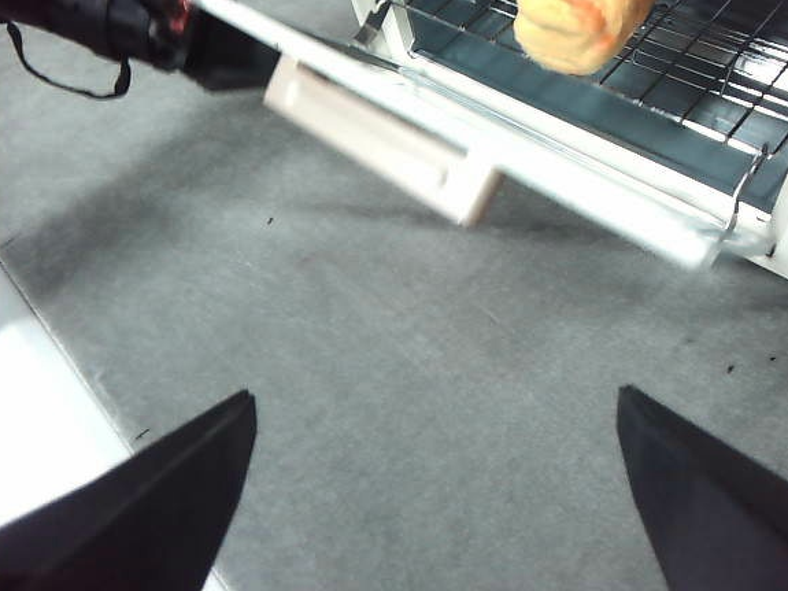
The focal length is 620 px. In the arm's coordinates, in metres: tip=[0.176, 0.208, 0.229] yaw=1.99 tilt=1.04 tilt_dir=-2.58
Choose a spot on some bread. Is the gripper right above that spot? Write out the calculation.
Bread: pixel (589, 3)
Spot straight below the gripper: below the picture
Error right in the picture ≈ 0.060 m
Error up in the picture ≈ 0.241 m
Picture right, in the arm's axes = (cos(yaw), sin(yaw)) = (cos(1.99), sin(1.99)) = (-0.407, 0.913)
Picture up, in the arm's axes = (-sin(yaw), cos(yaw)) = (-0.913, -0.407)
Move = error right × picture right + error up × picture up = 0.060 × (-0.407, 0.913) + 0.241 × (-0.913, -0.407) = (-0.244, -0.043) m
New position = tip + move = (0.176, 0.208) + (-0.244, -0.043) = (-0.068, 0.165) m
Length of the move = √((-0.244)² + (-0.043)²) = 0.248 m
Lined up (within 0.02 m)? 0.248 ≥ 0.02, so no
